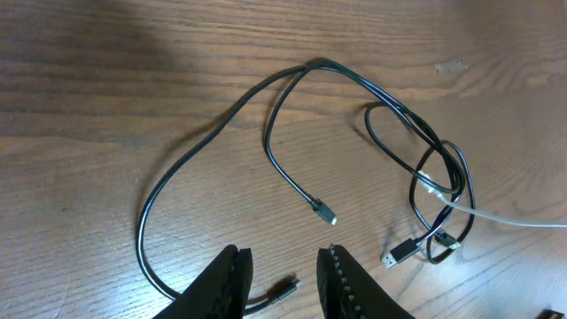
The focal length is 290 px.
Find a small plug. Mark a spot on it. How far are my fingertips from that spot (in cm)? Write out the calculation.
Where the fingertips would meet: pixel (282, 261), depth ≈ 9.5 cm
Small plug: pixel (408, 247), depth ≈ 31.0 cm
Ahead = object depth − fingertip depth = 31.0 − 9.5 = 21.5 cm
Right of the fingertips ≈ 13.4 cm
Down from the fingertips ≈ 6.1 cm
Straight-line distance = √(ahead² + right² + down²) = √(21.5² + 13.4² + 6.1²) = 26.1 cm
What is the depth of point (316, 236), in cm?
27.5
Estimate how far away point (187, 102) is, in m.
0.23
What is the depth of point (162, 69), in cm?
21.9
